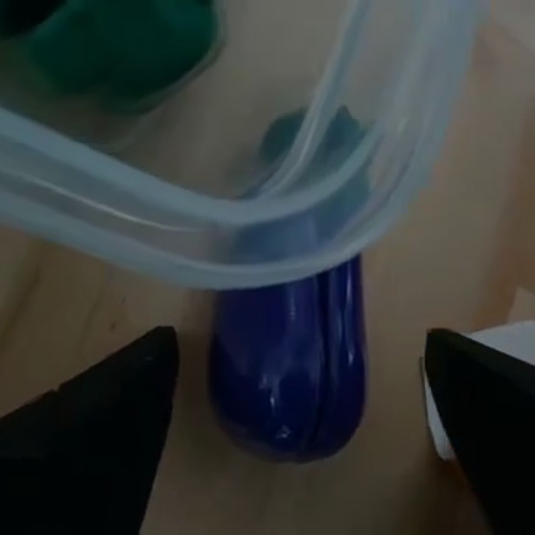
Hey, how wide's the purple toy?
3.3cm.
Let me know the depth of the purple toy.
9.3cm.
